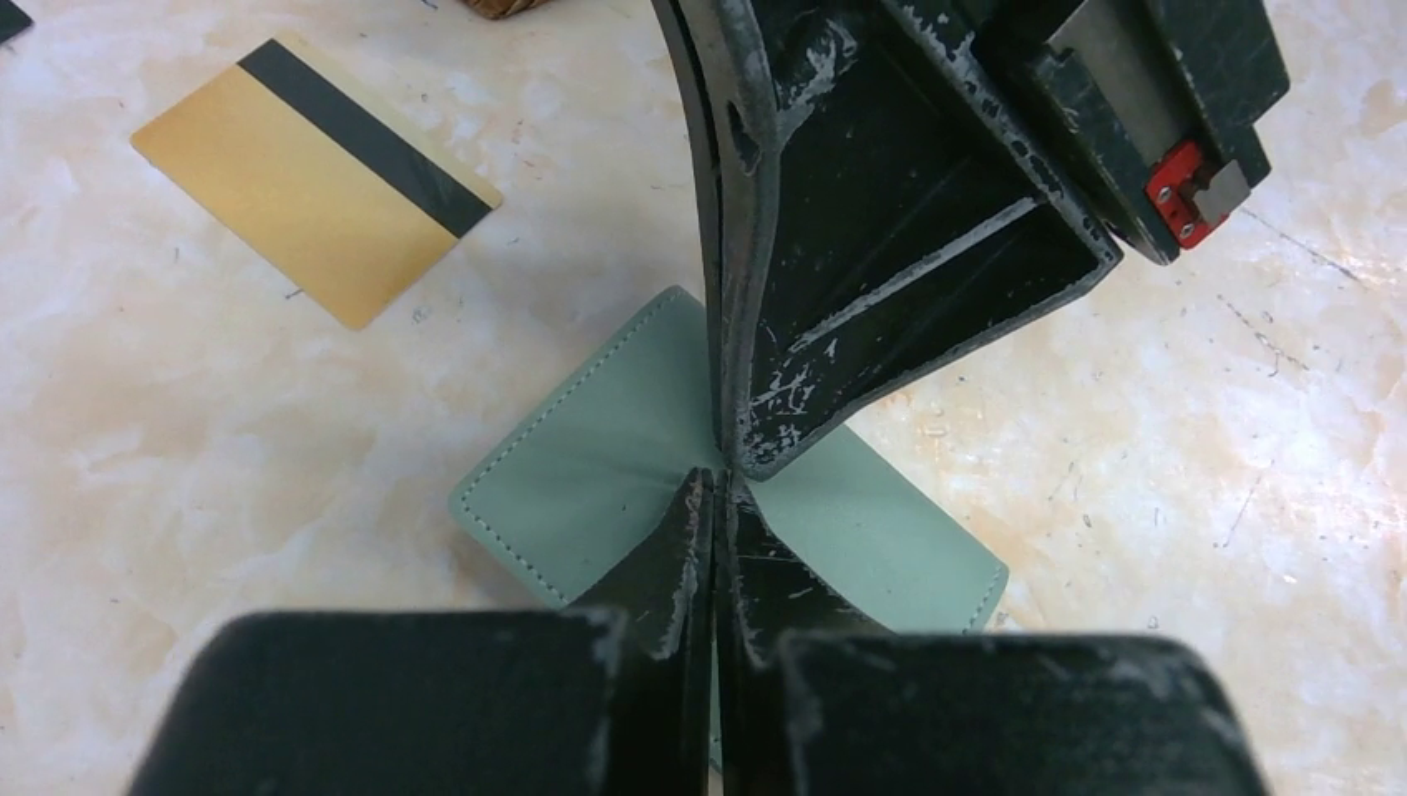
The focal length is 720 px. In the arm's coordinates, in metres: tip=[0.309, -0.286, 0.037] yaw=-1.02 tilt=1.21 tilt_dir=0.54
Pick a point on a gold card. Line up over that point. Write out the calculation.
Gold card: at (296, 156)
Spot straight below the gripper: (711, 514)
Offset right in the picture ≈ -0.113 m
Offset up in the picture ≈ 0.094 m
Picture right, in the arm's axes = (cos(yaw), sin(yaw)) = (cos(-1.02), sin(-1.02)) = (0.523, -0.852)
Picture up, in the arm's axes = (-sin(yaw), cos(yaw)) = (0.852, 0.523)
Move = offset right * picture right + offset up * picture up = -0.113 * (0.523, -0.852) + 0.094 * (0.852, 0.523) = (0.021, 0.145) m
New position = tip + move = (0.309, -0.286) + (0.021, 0.145) = (0.330, -0.141) m
Distance to move = sqrt(0.021^2 + 0.145^2) = 0.147 m
Lined up before moving (within 0.02 m)? 0.147 >= 0.02, so no
